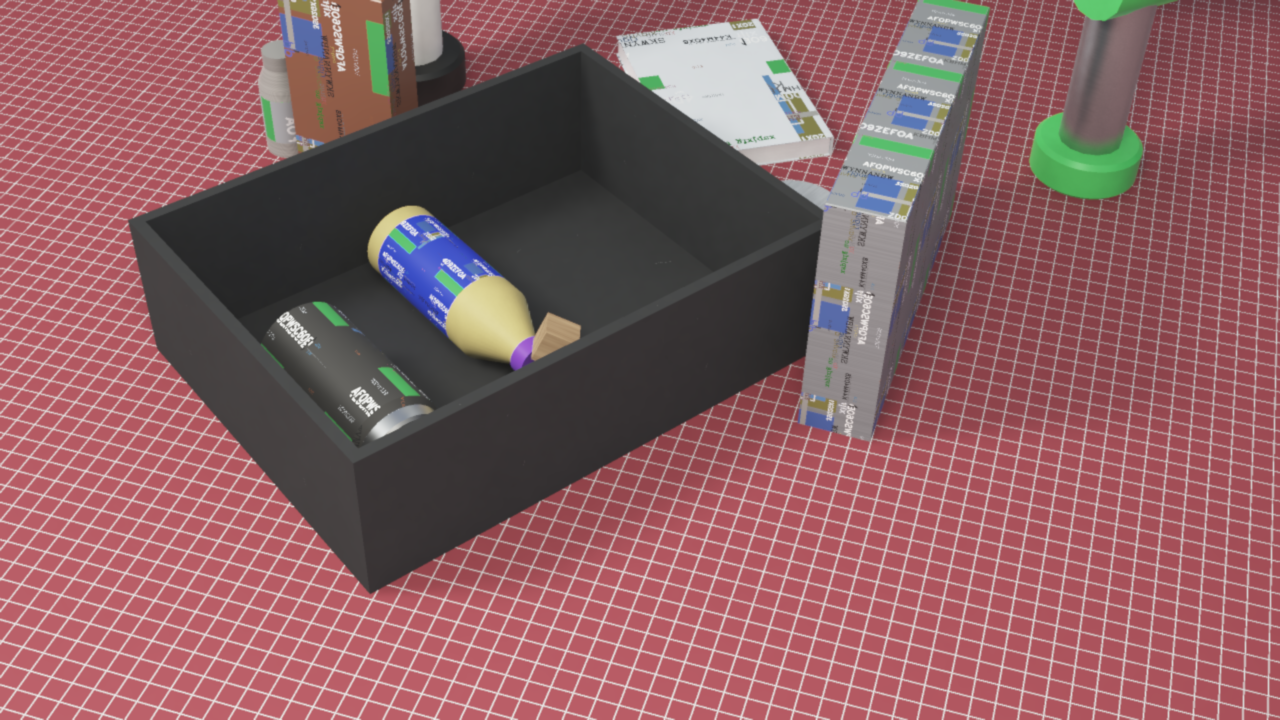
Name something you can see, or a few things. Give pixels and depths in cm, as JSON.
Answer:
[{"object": "book", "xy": [730, 88], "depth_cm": 148.2}, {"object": "block", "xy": [553, 335], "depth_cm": 114.0}]

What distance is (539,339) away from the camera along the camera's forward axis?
1151 mm

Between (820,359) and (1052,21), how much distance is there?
652mm

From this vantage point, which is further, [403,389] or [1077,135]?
[1077,135]

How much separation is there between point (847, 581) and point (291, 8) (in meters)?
0.619

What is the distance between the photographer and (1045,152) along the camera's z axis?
1.398 meters

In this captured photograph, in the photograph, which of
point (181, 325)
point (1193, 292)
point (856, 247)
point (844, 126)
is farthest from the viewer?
point (844, 126)

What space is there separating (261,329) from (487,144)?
0.235 meters

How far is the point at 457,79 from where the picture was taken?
1.484m

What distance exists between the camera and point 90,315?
1257 millimetres

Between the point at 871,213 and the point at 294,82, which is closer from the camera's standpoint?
the point at 871,213

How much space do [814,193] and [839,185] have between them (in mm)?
269

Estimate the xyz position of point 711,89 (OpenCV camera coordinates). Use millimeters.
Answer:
(64, -243, 1480)

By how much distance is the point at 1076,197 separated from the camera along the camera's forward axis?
1.402m

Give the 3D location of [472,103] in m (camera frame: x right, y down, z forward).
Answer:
(-0.131, -0.201, 1.287)

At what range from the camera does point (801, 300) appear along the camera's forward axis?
119.7 centimetres

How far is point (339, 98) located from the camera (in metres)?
1.320

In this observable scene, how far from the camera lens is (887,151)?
1.102 meters
